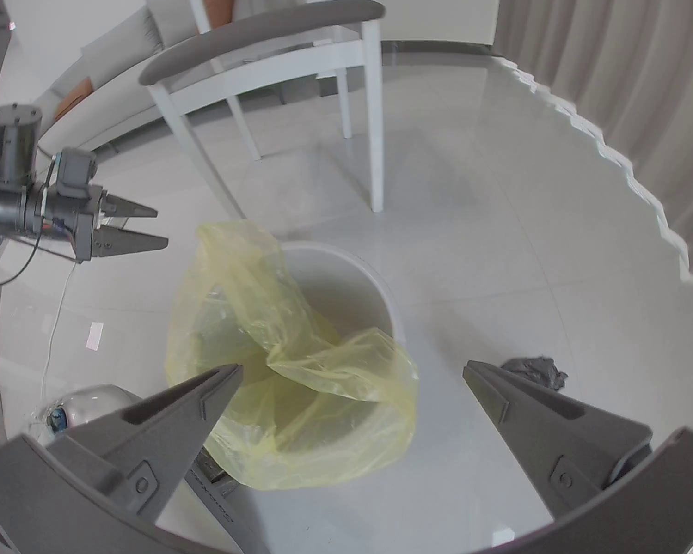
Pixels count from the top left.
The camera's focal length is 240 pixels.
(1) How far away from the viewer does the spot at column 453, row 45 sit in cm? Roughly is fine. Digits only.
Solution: 115
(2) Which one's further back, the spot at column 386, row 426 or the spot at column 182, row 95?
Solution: spot at column 182, row 95
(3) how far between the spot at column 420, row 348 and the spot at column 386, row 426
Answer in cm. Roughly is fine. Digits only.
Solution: 28
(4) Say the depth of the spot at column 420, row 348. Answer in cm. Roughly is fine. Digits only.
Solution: 44
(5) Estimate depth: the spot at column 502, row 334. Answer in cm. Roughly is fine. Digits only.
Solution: 42
